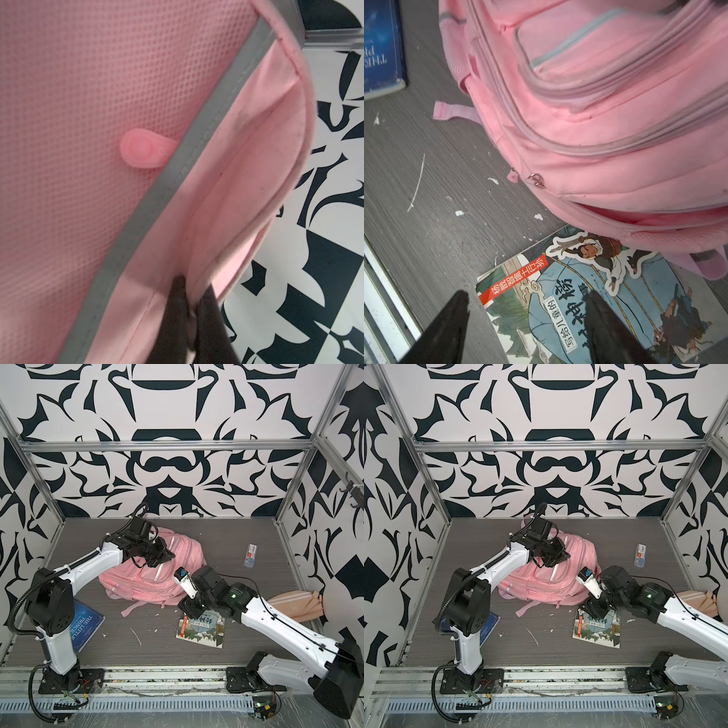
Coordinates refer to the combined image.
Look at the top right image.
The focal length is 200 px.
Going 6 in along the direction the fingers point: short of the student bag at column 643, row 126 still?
nope
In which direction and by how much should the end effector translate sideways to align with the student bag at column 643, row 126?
right by 3.1 in
